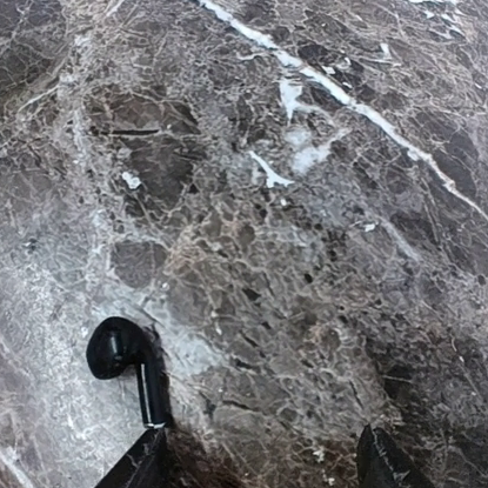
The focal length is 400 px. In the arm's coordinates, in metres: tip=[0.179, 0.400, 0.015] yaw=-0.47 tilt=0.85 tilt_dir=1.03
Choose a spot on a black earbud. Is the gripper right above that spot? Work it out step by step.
Black earbud: pixel (121, 345)
Where the gripper would land: (262, 448)
Error right in the picture ≈ -0.036 m
Error up in the picture ≈ 0.025 m
Picture right, in the arm's axes = (cos(yaw), sin(yaw)) = (cos(-0.47), sin(-0.47)) = (0.892, -0.453)
Picture up, in the arm's axes = (-sin(yaw), cos(yaw)) = (0.453, 0.892)
Move = error right × picture right + error up × picture up = -0.036 × (0.892, -0.453) + 0.025 × (0.453, 0.892) = (-0.021, 0.039) m
Goal = tip + move = (0.179, 0.400) + (-0.021, 0.039) = (0.158, 0.439) m
Distance to move = √((-0.021)² + 0.039²) = 0.044 m
Lined up (within 0.02 m)? 0.044 ≥ 0.02, so no
